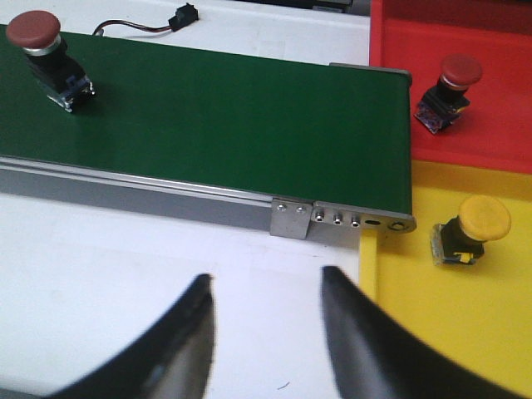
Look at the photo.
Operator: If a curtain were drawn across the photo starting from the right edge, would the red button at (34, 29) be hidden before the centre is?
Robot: No
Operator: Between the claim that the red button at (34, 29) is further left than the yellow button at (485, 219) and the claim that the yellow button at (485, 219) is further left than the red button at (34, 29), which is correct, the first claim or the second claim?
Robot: The first claim
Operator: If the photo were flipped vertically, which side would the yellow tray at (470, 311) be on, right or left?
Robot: Right
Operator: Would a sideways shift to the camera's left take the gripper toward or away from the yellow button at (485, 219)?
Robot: Away from
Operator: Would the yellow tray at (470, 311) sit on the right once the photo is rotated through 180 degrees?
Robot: No
